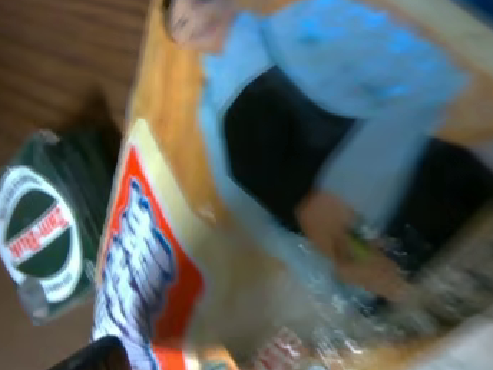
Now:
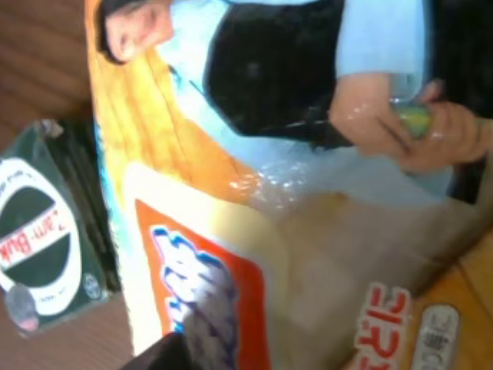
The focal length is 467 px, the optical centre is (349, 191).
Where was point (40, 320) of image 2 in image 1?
[50, 307]
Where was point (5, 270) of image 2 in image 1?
[16, 265]
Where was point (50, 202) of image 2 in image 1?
[53, 201]
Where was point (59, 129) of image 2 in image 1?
[56, 138]
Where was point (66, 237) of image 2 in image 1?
[67, 231]
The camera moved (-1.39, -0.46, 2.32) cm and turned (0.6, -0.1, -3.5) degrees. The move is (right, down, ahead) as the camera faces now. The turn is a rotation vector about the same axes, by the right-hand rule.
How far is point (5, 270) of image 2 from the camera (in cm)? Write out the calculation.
Same point in image 1: (16, 265)
Lens distortion: too large to triangulate
Estimated depth ~ 16.9 cm
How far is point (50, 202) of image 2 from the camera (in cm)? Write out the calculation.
Same point in image 1: (53, 201)
Lens distortion: small
Without the rotation = (53, 201) rotated by (-0.6, 0.1, 3.5) degrees = (54, 188)
Parallax in y = 188 - 202 = -14 px
Pixels from centre = 188 - 191 = -3 px
Depth = (focal length * move down - pixels from centre * move ahead) / parallax = (467 * (-0.46) - (-3) * 2.32) / (-14) = (-214.82 - (-6.96)) / (-14) = -207.86 / (-14) = 14.8 cm
